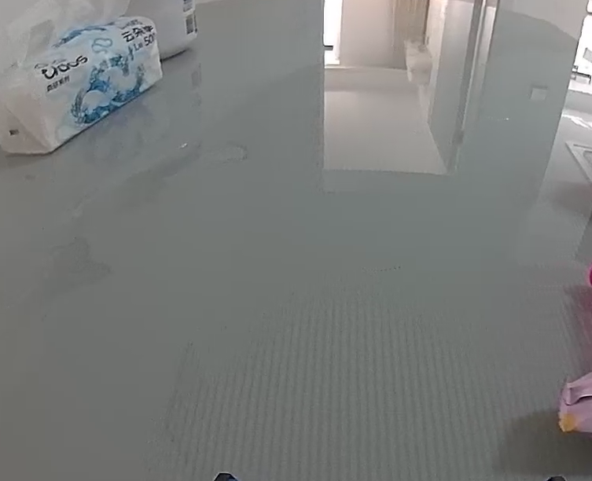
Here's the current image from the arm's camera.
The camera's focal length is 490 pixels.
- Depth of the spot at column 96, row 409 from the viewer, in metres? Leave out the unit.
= 0.173
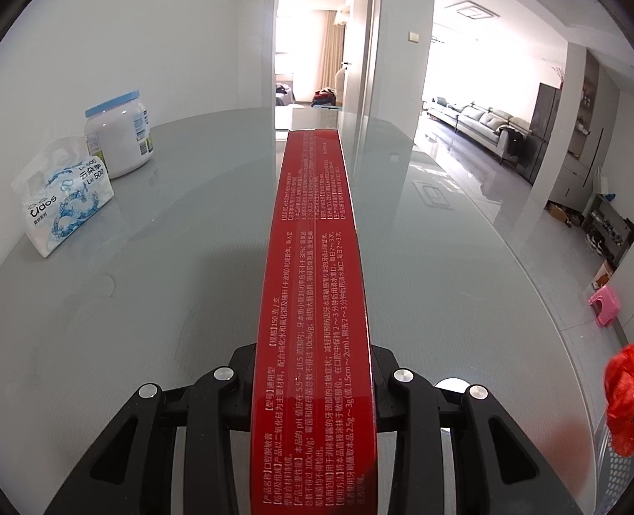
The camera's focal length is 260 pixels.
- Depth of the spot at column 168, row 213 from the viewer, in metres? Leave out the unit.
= 0.286
